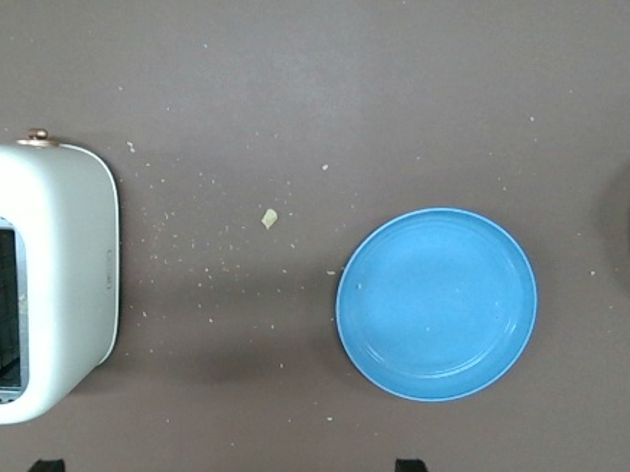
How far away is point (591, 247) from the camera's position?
590 millimetres

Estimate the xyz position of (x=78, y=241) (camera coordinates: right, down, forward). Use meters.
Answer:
(-0.196, 0.005, 0.450)

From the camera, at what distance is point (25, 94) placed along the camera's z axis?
1.775ft

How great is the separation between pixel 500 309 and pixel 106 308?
1.297 ft

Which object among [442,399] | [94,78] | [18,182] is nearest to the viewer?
[18,182]

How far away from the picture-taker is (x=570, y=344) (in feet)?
1.978

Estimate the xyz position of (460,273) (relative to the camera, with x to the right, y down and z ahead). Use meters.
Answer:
(0.146, 0.039, 0.581)

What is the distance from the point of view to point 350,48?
0.552 metres

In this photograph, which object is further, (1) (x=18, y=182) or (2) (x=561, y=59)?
(2) (x=561, y=59)

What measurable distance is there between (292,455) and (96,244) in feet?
1.028

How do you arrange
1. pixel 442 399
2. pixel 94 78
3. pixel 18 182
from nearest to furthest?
pixel 18 182, pixel 94 78, pixel 442 399

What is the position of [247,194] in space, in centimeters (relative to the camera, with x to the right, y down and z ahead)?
(-6.9, -4.2, 56.6)

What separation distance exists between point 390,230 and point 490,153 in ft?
0.405

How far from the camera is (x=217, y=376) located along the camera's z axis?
590 mm

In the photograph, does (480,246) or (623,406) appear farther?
(623,406)

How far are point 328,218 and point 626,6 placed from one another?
1.124 feet

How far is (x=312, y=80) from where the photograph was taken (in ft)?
1.818

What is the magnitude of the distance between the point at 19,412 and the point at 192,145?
29.1 cm

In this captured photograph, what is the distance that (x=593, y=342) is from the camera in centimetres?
60.4

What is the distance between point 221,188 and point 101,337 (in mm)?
188

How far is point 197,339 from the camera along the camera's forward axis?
0.583m

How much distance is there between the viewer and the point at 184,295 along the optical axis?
1.890 ft

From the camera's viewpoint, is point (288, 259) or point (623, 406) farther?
point (623, 406)
